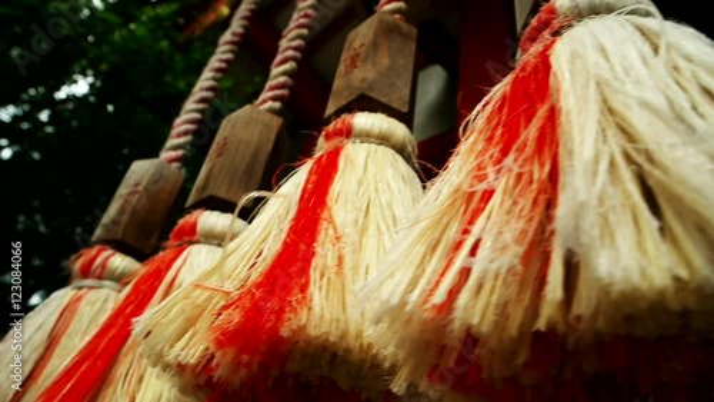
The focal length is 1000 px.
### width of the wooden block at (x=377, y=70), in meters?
I'd say 0.089 m.

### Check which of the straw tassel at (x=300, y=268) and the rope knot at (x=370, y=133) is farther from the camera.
The rope knot is farther.

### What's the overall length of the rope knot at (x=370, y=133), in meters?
Around 0.098 m long.

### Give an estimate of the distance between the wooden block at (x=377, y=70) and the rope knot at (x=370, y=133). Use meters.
About 0.093 m.

